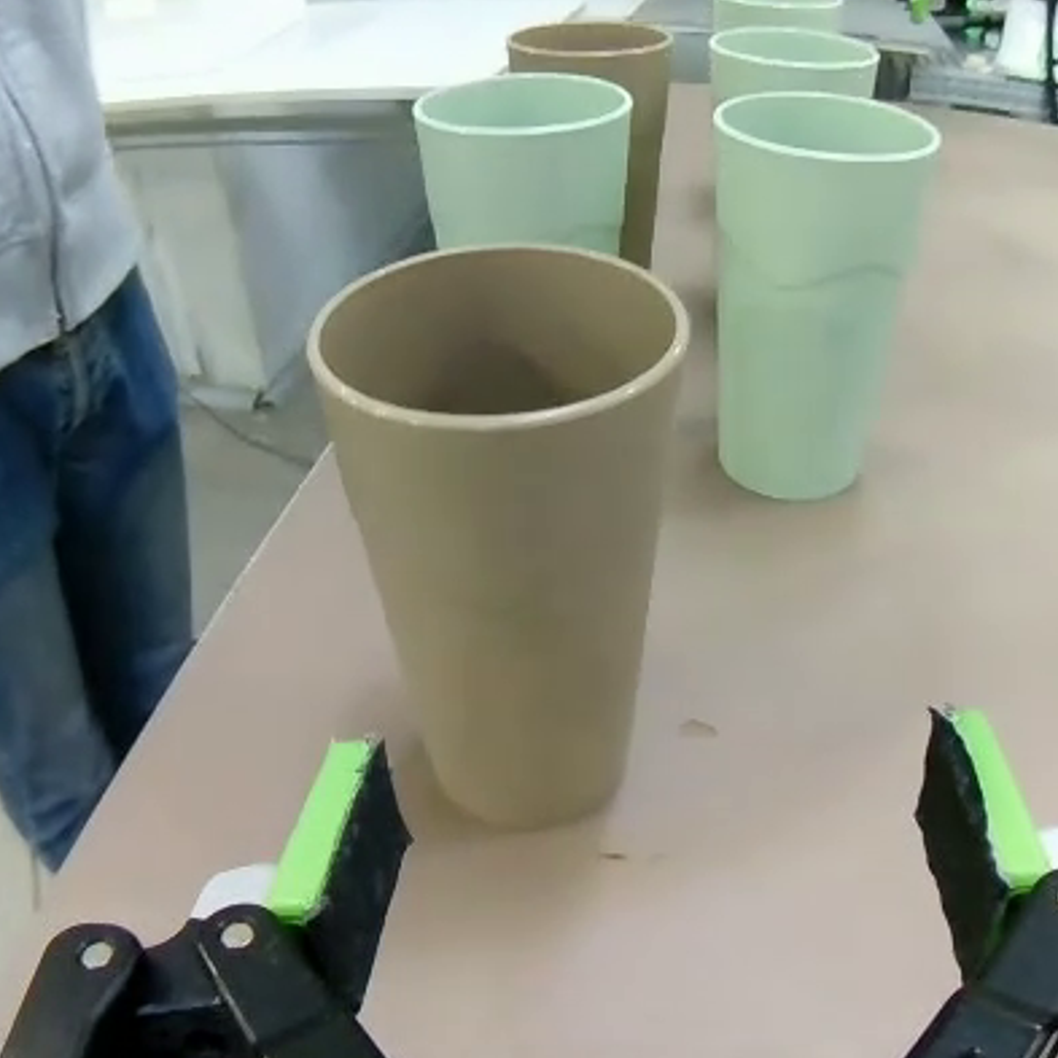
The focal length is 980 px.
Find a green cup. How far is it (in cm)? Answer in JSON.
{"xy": [822, 173], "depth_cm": 31.9}
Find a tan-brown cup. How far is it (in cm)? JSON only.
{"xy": [494, 380], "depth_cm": 27.0}
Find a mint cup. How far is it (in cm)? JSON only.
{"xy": [763, 65], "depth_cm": 43.5}
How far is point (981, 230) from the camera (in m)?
0.669
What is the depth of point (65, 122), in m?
0.541
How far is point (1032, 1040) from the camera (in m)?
0.066
